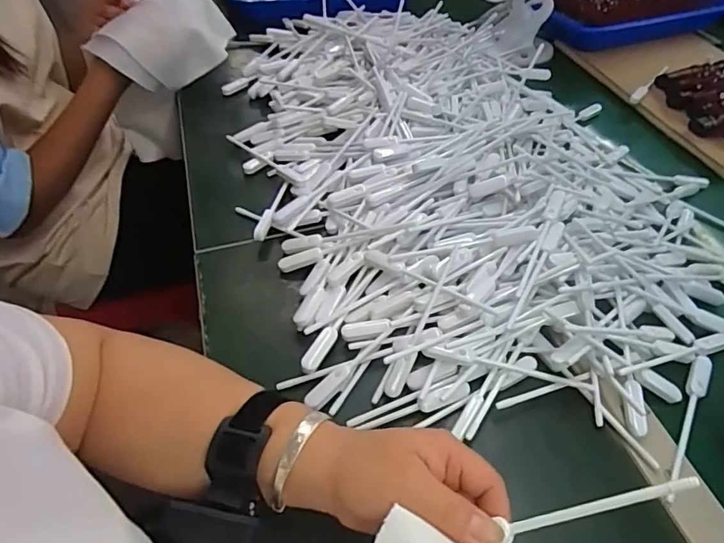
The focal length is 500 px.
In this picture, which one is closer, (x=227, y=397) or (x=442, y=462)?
(x=442, y=462)

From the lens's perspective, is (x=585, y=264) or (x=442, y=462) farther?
(x=585, y=264)

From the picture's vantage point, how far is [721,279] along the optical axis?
0.480 metres

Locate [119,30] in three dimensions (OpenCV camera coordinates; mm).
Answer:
(-300, -305, 654)

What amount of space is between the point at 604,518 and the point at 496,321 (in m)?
0.165

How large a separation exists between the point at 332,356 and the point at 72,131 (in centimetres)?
51.0

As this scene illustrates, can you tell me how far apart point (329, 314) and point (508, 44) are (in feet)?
2.066

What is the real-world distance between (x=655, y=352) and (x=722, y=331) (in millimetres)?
84

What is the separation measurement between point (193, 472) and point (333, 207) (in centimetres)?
28.6

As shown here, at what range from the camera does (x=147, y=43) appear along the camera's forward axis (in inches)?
26.41

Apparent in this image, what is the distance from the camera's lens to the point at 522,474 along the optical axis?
387mm

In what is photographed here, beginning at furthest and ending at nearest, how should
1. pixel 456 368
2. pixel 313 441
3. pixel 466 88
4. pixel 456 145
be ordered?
pixel 466 88, pixel 456 145, pixel 456 368, pixel 313 441

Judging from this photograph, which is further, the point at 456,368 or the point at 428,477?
the point at 456,368

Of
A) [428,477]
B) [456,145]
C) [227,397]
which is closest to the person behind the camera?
[428,477]

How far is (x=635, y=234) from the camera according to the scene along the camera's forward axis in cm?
48.9

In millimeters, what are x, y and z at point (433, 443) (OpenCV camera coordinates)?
(44, 103, 303)

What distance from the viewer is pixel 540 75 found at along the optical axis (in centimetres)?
69.6

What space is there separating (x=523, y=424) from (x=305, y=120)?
18.08 inches

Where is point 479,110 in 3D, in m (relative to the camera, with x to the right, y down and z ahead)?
(0.158, -0.215, 0.646)

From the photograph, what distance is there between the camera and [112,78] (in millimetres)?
676

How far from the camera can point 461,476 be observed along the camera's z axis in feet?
0.972

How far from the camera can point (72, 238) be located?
80.0 cm

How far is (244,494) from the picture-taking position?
1.081 feet
